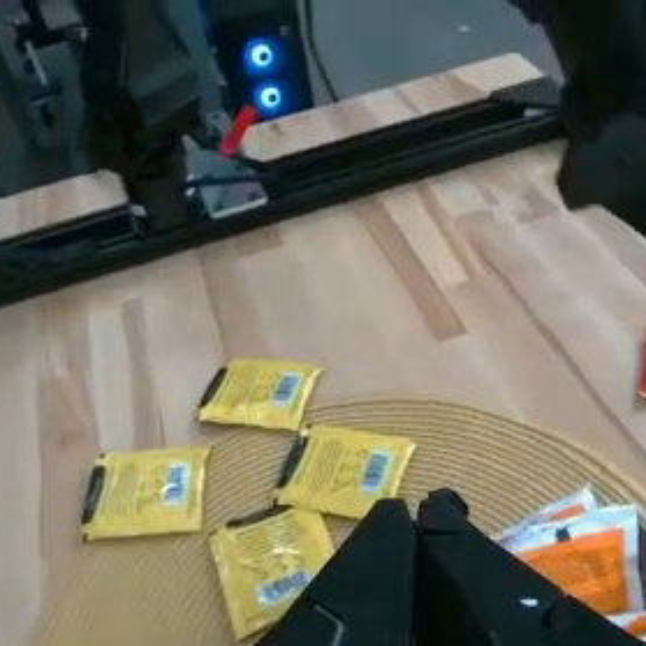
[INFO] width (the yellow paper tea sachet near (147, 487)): 3 inches
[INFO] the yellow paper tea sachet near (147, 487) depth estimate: 18 inches
